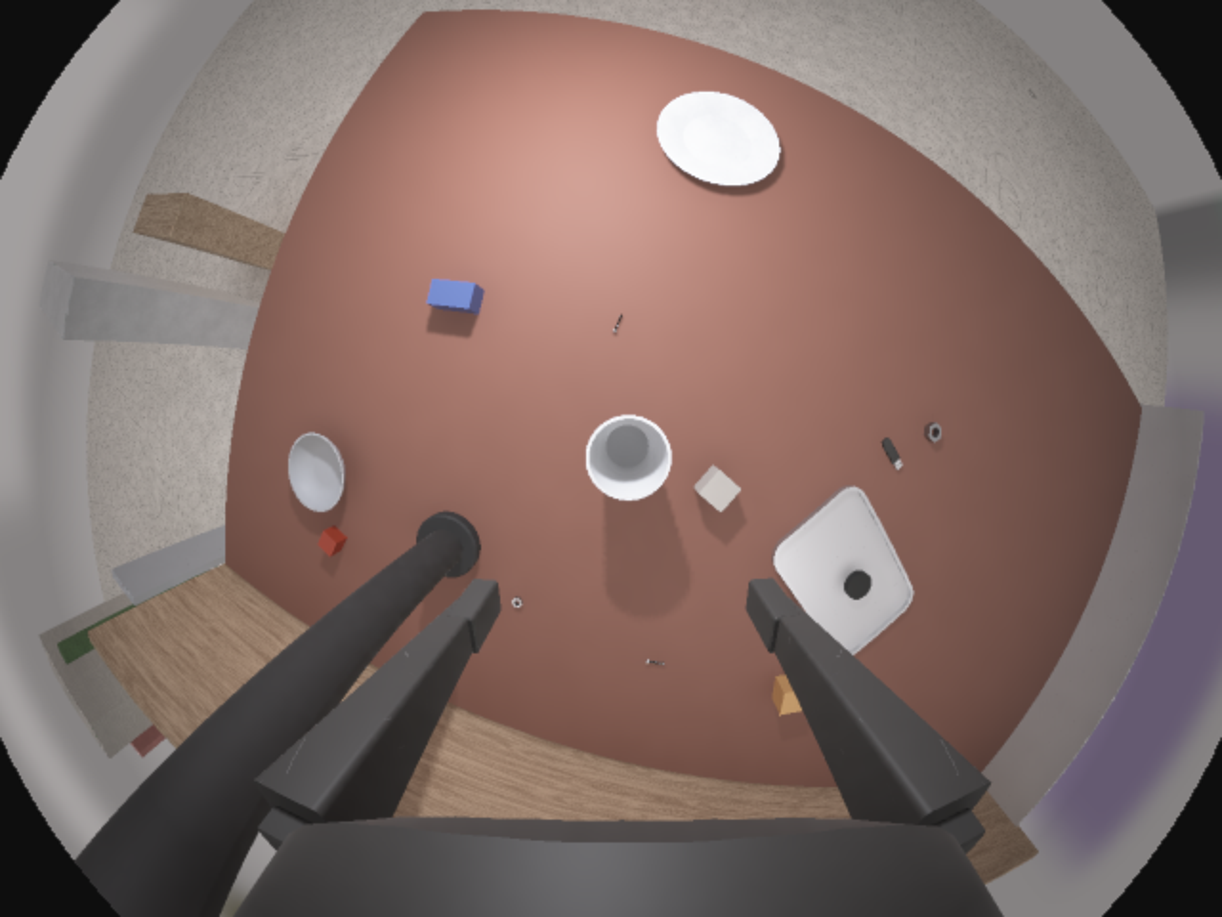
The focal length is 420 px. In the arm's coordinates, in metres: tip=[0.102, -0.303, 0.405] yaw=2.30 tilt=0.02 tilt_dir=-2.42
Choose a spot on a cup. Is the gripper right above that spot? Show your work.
Cup: at (629, 457)
Going straight down, the gripper lands at: (623, 446)
Offset right in the picture ≈ 0.007 m
Offset up in the picture ≈ -0.013 m
Picture right, in the arm's axes = (cos(yaw), sin(yaw)) = (cos(2.30), sin(2.30)) = (-0.666, 0.746)
Picture up, in the arm's axes = (-sin(yaw), cos(yaw)) = (-0.746, -0.666)
Move = offset right × picture right + offset up × picture up = 0.007 × (-0.666, 0.746) + (-0.013) × (-0.746, -0.666) = (0.005, 0.014) m
Goal = tip + move = (0.102, -0.303) + (0.005, 0.014) = (0.107, -0.289) m
Length of the move = √(0.005² + 0.014²) = 0.015 m
Lined up (within 0.02 m)? 0.015 < 0.02, so yes
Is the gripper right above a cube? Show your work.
Cube: at (716, 488)
Going straight down, the gripper lands at: (623, 446)
Offset right in the picture ≈ 0.110 m
Offset up in the picture ≈ -0.046 m
Picture right, in the arm's axes = (cos(yaw), sin(yaw)) = (cos(2.30), sin(2.30)) = (-0.666, 0.746)
Picture up, in the arm's axes = (-sin(yaw), cos(yaw)) = (-0.746, -0.666)
Move = offset right × picture right + offset up × picture up = 0.110 × (-0.666, 0.746) + (-0.046) × (-0.746, -0.666) = (-0.039, 0.113) m
Goal = tip + move = (0.102, -0.303) + (-0.039, 0.113) = (0.063, -0.190) m
Length of the move = √((-0.039)² + 0.113²) = 0.120 m
Lined up (within 0.02 m)? 0.120 ≥ 0.02, so no
